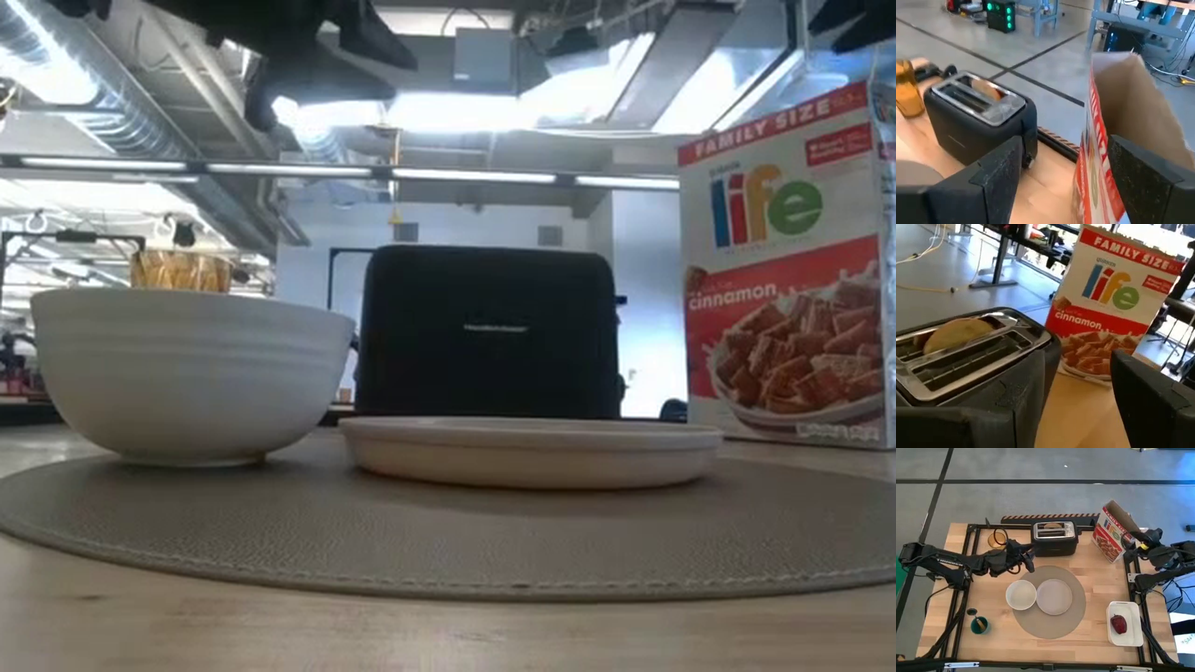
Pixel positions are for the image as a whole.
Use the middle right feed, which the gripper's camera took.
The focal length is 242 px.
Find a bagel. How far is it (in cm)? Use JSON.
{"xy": [959, 335], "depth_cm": 28.2}
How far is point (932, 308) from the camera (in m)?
2.207
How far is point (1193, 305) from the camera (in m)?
0.901
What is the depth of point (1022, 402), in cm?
6.4
